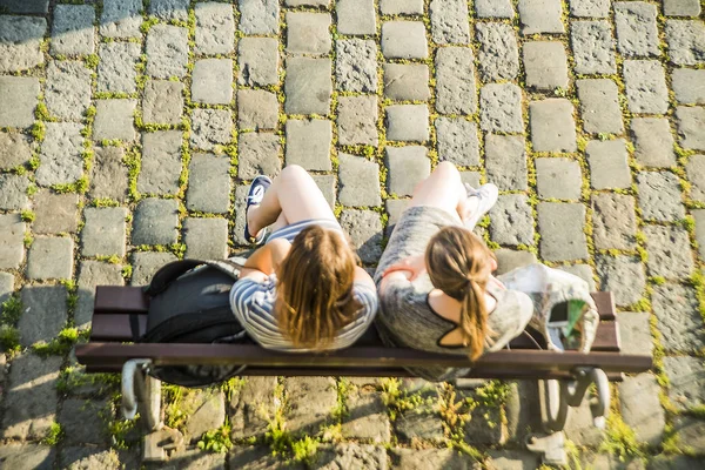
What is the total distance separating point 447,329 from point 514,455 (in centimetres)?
130

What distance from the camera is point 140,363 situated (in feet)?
9.68

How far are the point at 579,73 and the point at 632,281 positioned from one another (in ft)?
5.13

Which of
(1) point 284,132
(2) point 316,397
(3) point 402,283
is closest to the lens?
(3) point 402,283

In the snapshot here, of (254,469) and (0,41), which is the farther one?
(0,41)

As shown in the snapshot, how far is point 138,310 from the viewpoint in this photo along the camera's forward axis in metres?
3.31

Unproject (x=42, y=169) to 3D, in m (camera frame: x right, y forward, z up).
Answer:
(-1.96, 4.52, 0.41)

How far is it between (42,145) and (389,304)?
8.94 ft

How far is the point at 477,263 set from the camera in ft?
9.26

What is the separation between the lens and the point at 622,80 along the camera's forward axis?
16.4 ft

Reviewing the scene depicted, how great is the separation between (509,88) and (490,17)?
2.05 ft

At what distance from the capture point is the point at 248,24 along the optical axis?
5.05 metres

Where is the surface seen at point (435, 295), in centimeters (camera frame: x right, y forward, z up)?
(35, 303, -26)

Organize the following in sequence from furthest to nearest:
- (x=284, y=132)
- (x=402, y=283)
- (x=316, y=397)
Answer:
(x=284, y=132)
(x=316, y=397)
(x=402, y=283)

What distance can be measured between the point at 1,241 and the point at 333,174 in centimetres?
206

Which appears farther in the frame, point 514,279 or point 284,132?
point 284,132

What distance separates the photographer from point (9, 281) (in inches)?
166

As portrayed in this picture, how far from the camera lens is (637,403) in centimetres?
405

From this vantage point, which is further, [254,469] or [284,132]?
[284,132]

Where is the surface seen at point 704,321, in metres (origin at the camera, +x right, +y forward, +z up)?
(2.11, 4.28, -0.52)

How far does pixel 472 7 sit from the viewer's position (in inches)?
205

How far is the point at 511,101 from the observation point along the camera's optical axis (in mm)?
4895

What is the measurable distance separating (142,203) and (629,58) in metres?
3.51
